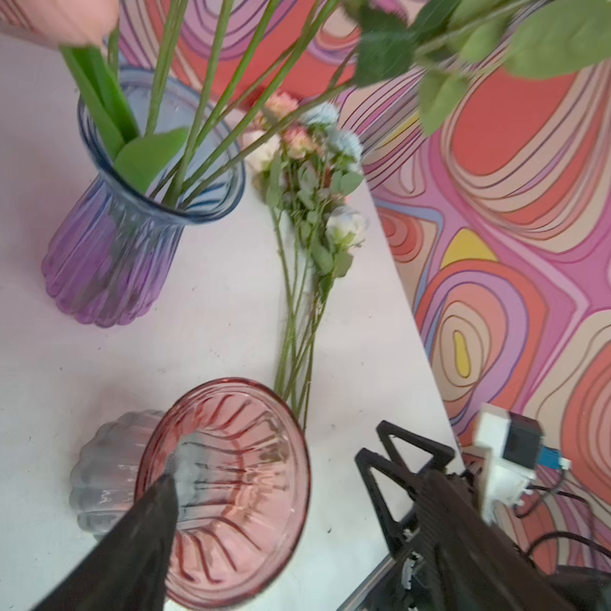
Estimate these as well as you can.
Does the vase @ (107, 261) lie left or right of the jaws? Easy: left.
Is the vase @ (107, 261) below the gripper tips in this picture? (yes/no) No.
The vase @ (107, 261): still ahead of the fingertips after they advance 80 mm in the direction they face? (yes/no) Yes.
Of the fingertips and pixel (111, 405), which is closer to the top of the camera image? Pixel (111, 405) is nearer the top of the camera image than the fingertips.
